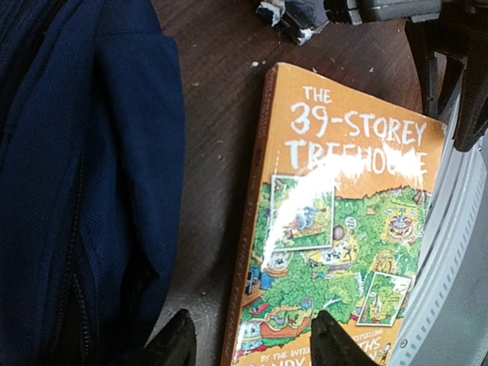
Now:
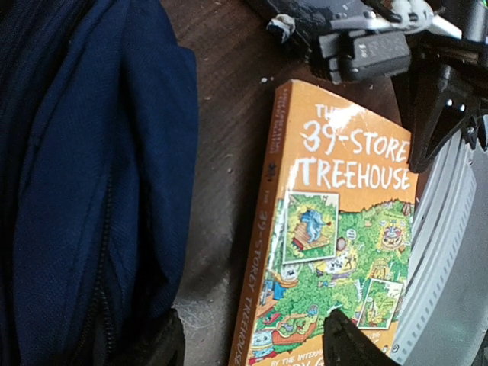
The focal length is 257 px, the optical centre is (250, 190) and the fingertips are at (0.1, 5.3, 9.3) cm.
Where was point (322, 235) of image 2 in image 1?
[315, 222]
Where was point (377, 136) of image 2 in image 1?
[375, 117]
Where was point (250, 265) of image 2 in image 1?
[239, 254]
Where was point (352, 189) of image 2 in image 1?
[351, 174]
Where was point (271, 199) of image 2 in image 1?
[257, 184]
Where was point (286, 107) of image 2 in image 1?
[272, 91]
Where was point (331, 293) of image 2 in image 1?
[327, 285]
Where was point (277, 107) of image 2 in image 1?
[266, 92]
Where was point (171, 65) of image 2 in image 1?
[149, 55]
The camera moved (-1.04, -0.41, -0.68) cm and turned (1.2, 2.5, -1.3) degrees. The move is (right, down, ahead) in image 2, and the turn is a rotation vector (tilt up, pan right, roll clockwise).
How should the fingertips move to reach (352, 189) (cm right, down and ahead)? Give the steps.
Same point in image 1: (351, 174)
Lens distortion: small
With the camera's turn undone = (351, 174) rotated by (-1.2, -2.5, 1.3) degrees = (338, 182)
Parallax in x = 338 - 352 = -14 px
Pixels from centre = 338 - 250 = 88 px
Depth = (focal length * move right - pixels from centre * move ahead) / parallax = (257 * (-1.04) - 88 * (-0.68)) / (-14) = (-267.28 - (-59.84)) / (-14) = -207.44 / (-14) = 14.8 cm
Right of the camera ≈ 6.2 cm
Down from the camera ≈ -0.1 cm
From the fingertips = (right, down, depth) - fingertips = (6.2, -0.1, 14.8) - (0.1, 5.3, 9.3) = (6.1, -5.4, 5.5) cm
Between the fingers? no
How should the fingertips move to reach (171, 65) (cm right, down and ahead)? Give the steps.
Same point in image 1: (149, 55)
Lens distortion: too large to triangulate
Depth by eye ≈ 8.9 cm
Right of the camera ≈ -3.1 cm
Down from the camera ≈ -4.9 cm
From the fingertips = (right, down, depth) - fingertips = (-3.1, -4.9, 8.9) - (0.1, 5.3, 9.3) = (-3.2, -10.2, -0.4) cm
Between the fingers? no
